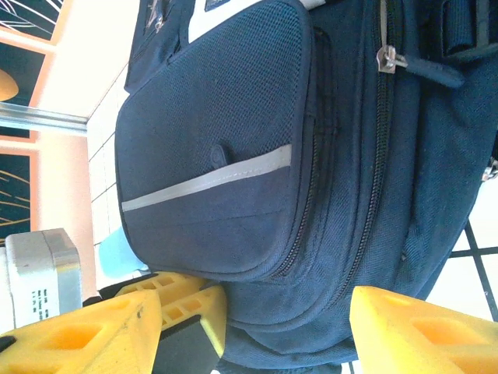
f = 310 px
<question>Should I tell a person facing the camera to turn to their right from the black buckle to find the grey strip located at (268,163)?
A: yes
B: no</question>
<answer>A</answer>
<question>Seen from behind a backlit sign showing this photo, does the grey strip appear to the left or right of the black buckle?
A: left
B: right</question>
<answer>B</answer>
